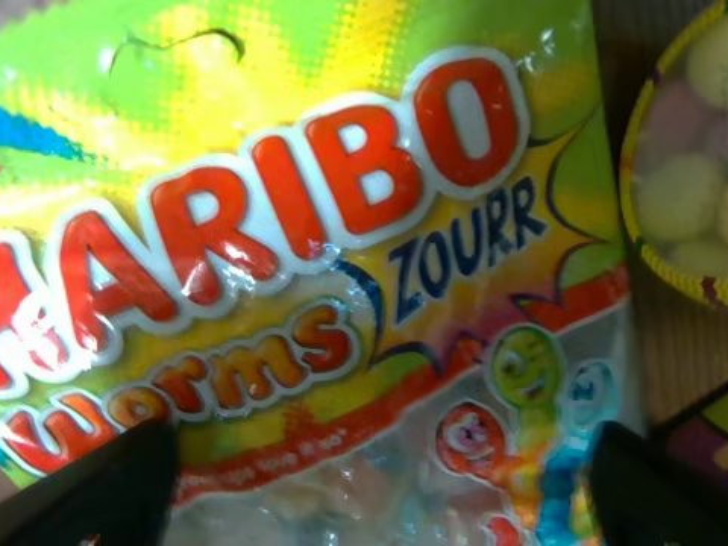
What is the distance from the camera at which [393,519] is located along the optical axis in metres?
0.108

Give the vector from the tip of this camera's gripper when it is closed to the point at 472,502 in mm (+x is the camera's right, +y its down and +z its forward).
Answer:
(23, 19, 18)

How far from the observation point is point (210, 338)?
0.087 metres

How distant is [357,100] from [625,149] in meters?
0.059

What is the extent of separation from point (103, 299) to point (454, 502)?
0.278 feet

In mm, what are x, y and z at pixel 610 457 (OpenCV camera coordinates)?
(43, 32, 84)

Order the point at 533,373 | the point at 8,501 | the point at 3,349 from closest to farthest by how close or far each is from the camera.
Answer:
the point at 8,501 < the point at 3,349 < the point at 533,373

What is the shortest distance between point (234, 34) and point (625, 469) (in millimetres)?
95

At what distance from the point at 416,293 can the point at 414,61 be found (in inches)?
1.65

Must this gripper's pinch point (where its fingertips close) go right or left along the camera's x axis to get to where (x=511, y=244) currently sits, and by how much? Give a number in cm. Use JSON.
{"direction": "right", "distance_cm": 2.8}

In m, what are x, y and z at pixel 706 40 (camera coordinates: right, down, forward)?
(0.063, -0.043, 0.088)

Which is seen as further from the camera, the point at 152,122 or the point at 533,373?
the point at 533,373

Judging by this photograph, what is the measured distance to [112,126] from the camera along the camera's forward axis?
80 millimetres

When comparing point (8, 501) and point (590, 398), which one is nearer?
point (8, 501)

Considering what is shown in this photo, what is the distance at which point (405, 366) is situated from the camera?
0.320ft

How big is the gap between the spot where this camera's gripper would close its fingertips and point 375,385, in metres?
0.012

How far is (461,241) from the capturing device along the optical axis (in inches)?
3.74

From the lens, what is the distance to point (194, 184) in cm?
8.3

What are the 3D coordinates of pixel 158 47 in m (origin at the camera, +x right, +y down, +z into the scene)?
(-0.032, -0.035, 0.078)

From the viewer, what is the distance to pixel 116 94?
0.079m

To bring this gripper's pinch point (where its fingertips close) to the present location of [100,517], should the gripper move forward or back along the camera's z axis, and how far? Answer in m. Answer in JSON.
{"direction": "back", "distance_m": 0.022}

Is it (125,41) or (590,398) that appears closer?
(125,41)

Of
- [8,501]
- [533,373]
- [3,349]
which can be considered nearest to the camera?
[8,501]

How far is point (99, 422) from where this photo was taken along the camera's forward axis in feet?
0.296

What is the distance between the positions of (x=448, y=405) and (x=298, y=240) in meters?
0.048

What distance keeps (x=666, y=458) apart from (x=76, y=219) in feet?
0.335

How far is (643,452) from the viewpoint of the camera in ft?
0.253
